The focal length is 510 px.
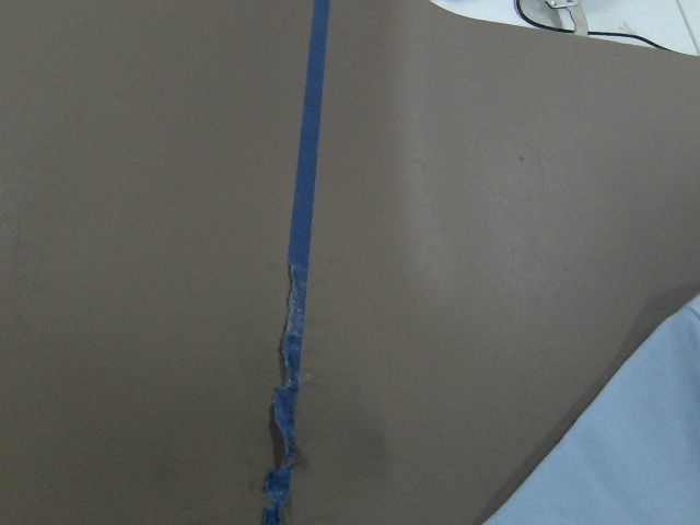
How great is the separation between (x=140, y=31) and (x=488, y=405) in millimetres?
273

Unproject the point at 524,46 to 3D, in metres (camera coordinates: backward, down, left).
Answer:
(-0.336, -0.145, -0.115)

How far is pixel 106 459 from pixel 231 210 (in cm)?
11.9

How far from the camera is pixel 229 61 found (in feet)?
0.948

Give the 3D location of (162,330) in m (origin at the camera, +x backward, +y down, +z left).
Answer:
(-0.214, 0.028, 0.079)

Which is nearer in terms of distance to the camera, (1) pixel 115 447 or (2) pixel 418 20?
(1) pixel 115 447

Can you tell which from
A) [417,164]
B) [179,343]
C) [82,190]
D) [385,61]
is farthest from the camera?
[385,61]

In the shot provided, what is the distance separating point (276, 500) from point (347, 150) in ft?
0.568

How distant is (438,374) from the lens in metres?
0.224

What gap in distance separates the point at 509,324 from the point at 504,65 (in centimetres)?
17.8

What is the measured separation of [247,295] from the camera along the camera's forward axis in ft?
0.745

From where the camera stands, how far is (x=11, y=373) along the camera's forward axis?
0.648ft

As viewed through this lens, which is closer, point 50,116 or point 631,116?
point 50,116

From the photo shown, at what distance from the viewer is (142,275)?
224 millimetres

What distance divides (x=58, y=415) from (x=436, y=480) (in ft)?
0.490

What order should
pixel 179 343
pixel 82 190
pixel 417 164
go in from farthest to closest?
1. pixel 417 164
2. pixel 82 190
3. pixel 179 343

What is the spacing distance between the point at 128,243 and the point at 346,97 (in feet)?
0.470

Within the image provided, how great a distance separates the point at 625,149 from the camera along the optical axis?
307 millimetres

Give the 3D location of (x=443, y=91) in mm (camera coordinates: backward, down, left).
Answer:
(-305, -104, -56)

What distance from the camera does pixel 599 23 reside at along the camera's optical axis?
0.540 m

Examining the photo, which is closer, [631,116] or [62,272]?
[62,272]

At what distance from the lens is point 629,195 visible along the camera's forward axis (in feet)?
0.954

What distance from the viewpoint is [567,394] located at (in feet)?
0.753
